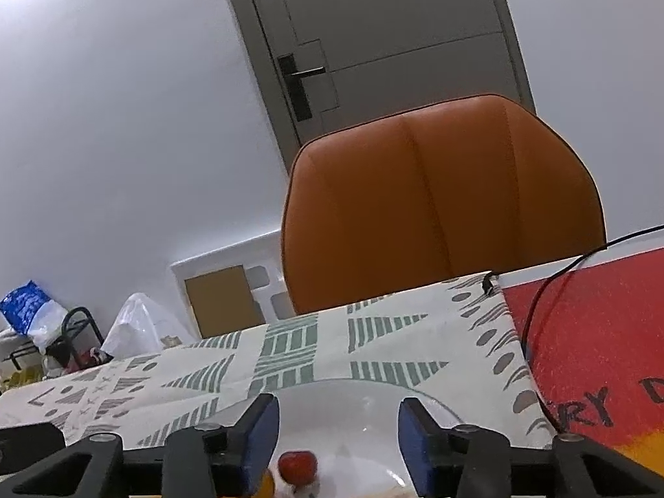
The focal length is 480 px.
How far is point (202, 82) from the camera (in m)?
1.538
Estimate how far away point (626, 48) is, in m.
0.819
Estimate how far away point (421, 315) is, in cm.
43.1
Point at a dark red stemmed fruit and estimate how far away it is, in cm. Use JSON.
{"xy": [298, 466], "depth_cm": 26.9}
